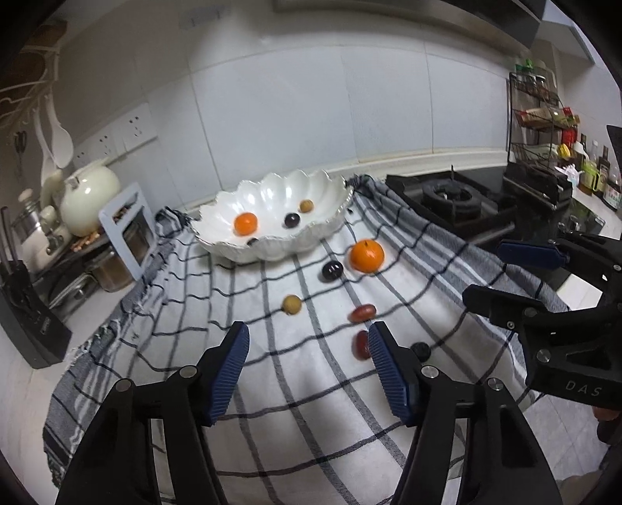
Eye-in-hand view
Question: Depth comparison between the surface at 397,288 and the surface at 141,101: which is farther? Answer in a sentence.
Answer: The surface at 141,101 is the farther one.

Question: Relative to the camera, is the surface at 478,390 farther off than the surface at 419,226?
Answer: nope

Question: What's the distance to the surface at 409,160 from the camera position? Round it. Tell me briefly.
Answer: Maybe 0.56m.

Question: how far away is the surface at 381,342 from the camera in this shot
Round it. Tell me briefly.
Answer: Maybe 0.10m.

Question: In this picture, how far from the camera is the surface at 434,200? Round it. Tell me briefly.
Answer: About 0.35m from the camera.

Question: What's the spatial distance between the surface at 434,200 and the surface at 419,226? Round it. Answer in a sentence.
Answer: It comes to 0.08m.

